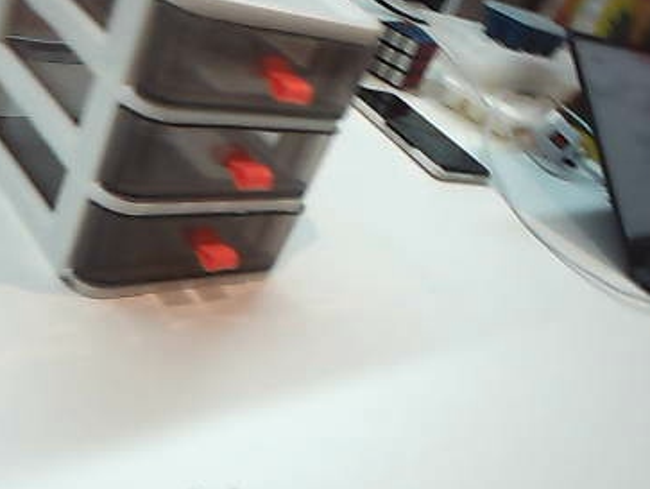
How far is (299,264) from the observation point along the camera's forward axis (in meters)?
0.507

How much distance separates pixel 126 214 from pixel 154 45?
83 millimetres

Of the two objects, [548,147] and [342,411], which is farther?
[548,147]

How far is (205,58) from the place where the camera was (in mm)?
345

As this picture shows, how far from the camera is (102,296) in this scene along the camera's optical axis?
15.64 inches

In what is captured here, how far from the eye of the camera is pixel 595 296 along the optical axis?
66.1 centimetres

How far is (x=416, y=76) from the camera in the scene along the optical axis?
37.42 inches

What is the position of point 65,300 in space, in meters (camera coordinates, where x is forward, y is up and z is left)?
(0.385, -0.026, 0.124)

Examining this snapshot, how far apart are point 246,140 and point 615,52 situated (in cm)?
52.7

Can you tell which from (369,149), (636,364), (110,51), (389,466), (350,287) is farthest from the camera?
(369,149)

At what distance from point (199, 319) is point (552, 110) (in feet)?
2.167

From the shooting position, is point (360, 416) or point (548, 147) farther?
point (548, 147)

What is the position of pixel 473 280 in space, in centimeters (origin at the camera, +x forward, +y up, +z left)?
(59.2, -2.6, -10.7)

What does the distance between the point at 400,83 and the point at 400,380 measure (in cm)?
56.4

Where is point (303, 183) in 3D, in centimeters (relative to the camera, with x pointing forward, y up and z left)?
(44.5, 3.4, 1.2)

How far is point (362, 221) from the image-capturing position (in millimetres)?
598

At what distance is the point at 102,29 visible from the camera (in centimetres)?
36.4

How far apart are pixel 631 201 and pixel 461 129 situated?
0.222m

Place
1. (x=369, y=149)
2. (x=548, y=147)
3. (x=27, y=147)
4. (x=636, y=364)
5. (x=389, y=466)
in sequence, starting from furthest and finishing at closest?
(x=548, y=147)
(x=369, y=149)
(x=636, y=364)
(x=27, y=147)
(x=389, y=466)

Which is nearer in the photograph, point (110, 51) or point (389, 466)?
point (110, 51)

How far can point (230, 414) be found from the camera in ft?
1.204

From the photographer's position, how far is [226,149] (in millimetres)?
390

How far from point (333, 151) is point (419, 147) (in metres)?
0.106
